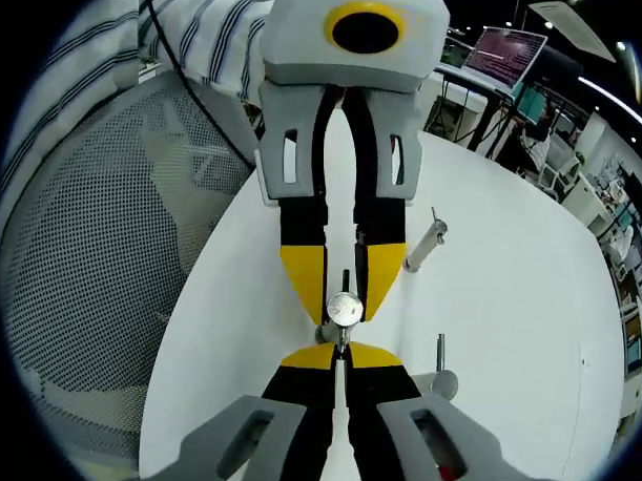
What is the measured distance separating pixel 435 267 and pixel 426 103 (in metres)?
1.80

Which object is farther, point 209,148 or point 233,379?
point 209,148

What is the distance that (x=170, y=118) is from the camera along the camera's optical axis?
0.17 meters

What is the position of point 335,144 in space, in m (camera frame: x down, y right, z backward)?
(-0.153, 0.022, -0.330)

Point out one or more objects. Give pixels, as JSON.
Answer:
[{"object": "lit monitor", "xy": [501, 54]}]

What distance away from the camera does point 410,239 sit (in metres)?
0.23

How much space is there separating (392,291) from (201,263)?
181 millimetres

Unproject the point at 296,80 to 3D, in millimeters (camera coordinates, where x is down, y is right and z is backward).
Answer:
(-76, -12, -85)

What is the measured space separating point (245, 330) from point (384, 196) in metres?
0.14

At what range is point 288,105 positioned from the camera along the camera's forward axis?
3.67 inches

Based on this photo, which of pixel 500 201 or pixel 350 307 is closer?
pixel 350 307

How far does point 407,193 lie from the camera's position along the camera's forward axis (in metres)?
0.10

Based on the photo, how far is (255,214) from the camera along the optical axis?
230 mm

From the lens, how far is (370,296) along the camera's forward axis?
0.368 ft

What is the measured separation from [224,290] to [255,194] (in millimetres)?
120

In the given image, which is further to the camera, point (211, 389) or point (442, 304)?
point (442, 304)

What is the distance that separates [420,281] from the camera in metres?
0.20

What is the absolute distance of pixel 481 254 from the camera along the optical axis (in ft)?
0.74
